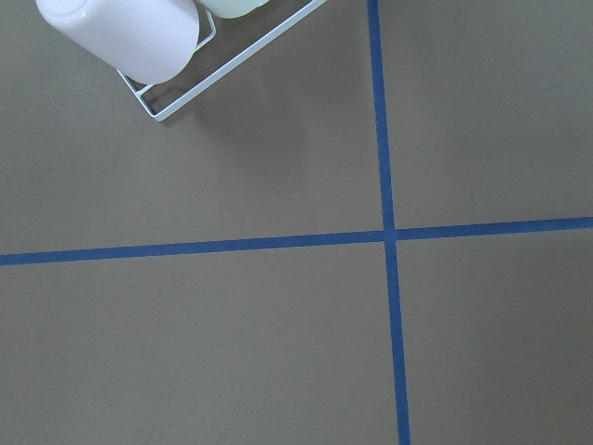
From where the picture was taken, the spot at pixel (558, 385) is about 36.0 cm away.
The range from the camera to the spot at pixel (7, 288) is 39.0 cm.
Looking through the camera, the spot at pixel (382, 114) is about 37.8 cm away.
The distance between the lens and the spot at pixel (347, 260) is 37.4 cm.
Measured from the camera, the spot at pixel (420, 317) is 36.9 cm away.
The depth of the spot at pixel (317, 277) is 37.5 cm.
